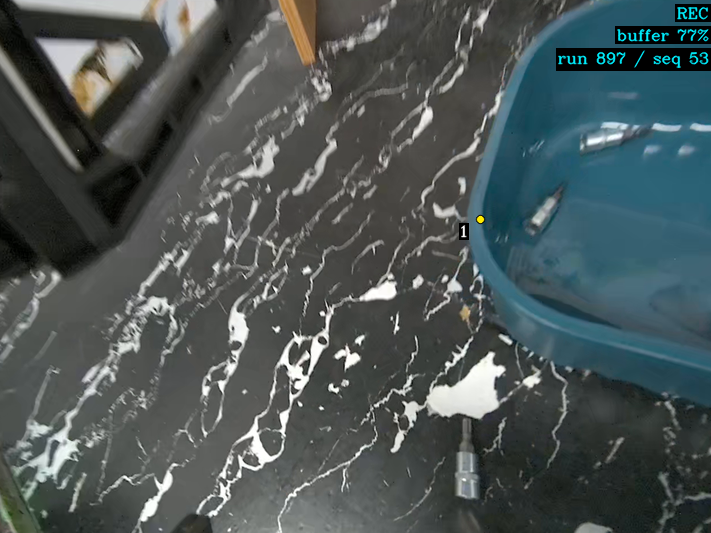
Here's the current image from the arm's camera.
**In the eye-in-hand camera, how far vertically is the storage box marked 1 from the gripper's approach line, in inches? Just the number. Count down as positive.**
-2.0

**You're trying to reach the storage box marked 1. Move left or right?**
right

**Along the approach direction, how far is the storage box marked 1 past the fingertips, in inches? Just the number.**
3.6

